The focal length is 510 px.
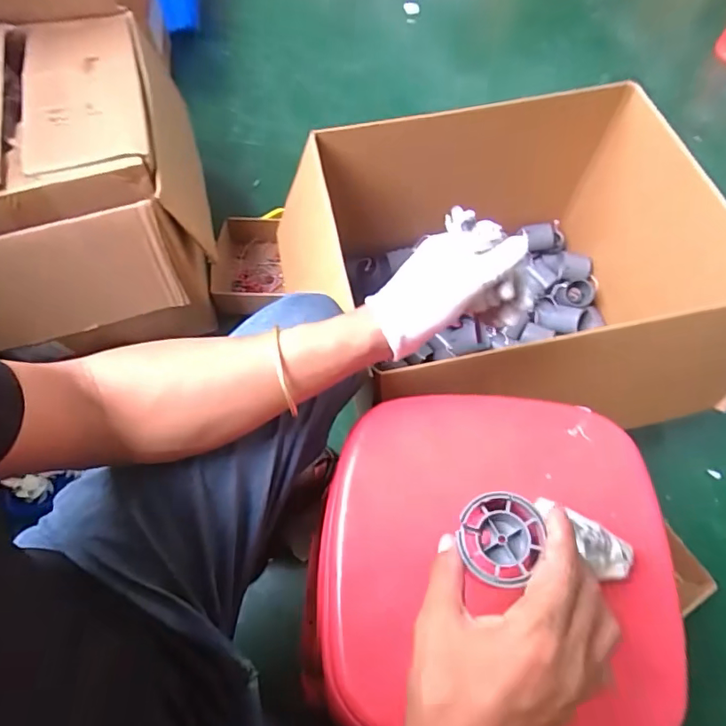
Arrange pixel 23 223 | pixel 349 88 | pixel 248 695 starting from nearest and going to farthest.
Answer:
pixel 248 695 < pixel 23 223 < pixel 349 88

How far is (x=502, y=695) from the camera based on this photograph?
0.805 feet

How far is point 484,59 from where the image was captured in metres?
1.417

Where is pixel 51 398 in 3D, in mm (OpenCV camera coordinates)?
(-205, 23, 334)

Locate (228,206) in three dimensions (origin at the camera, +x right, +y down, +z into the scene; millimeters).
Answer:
(-336, -392, 1268)

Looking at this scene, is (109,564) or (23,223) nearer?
(109,564)

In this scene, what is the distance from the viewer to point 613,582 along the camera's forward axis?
0.380 metres

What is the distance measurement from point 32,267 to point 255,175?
0.627 metres

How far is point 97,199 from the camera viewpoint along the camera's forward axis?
0.685m

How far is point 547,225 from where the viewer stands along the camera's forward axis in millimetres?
976

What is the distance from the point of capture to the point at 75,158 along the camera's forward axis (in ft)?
2.231

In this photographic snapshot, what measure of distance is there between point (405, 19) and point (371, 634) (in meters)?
1.541

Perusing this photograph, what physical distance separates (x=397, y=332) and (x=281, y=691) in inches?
24.23

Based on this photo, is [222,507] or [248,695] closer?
[248,695]

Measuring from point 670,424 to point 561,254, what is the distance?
367mm

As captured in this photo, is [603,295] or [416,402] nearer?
[416,402]

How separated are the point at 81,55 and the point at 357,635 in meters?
0.918

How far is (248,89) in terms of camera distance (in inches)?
53.85

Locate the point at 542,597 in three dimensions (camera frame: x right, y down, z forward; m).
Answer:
(0.092, 0.121, 0.260)

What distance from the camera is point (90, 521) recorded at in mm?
400

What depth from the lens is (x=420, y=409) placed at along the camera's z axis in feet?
1.508

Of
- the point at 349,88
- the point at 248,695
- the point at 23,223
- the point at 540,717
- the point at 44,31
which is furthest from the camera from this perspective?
the point at 349,88

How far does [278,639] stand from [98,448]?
1.775ft
